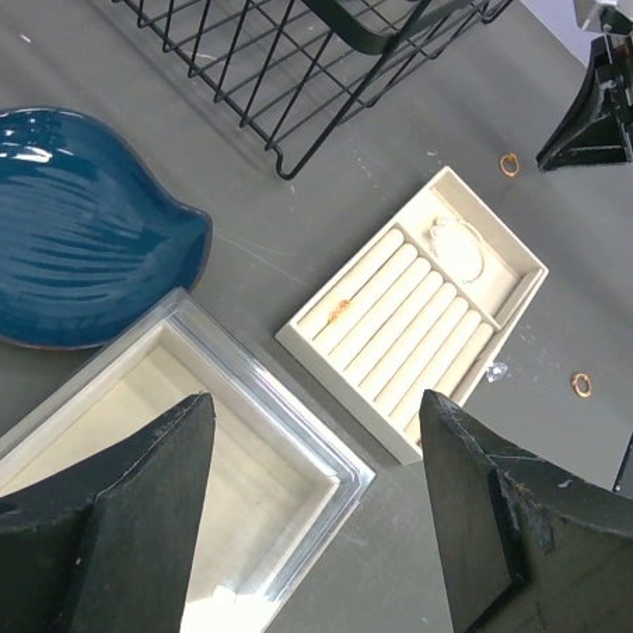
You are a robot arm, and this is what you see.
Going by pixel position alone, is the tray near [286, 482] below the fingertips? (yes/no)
Yes
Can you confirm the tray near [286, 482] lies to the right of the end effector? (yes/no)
No
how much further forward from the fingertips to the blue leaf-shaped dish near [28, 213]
Around 19.4 cm
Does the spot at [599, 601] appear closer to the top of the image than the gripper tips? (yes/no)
No
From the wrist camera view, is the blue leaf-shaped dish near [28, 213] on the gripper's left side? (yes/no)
Yes
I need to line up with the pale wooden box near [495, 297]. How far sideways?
Right 15.9 cm
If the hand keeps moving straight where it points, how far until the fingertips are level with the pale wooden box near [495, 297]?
Around 25.8 cm
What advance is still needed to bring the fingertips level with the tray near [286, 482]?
Around 5.6 cm
